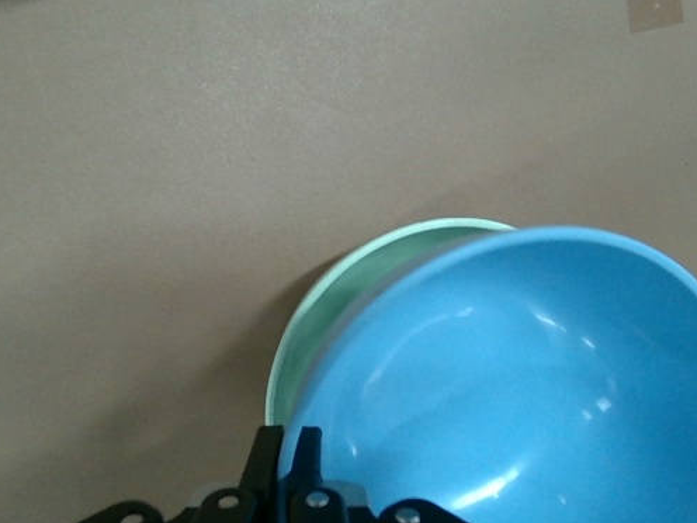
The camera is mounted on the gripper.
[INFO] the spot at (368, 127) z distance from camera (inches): 9.1
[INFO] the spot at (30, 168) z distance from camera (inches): 7.9
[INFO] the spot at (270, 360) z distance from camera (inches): 9.3
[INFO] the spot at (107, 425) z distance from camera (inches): 8.8
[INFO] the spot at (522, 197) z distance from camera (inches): 10.0
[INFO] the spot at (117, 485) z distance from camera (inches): 8.9
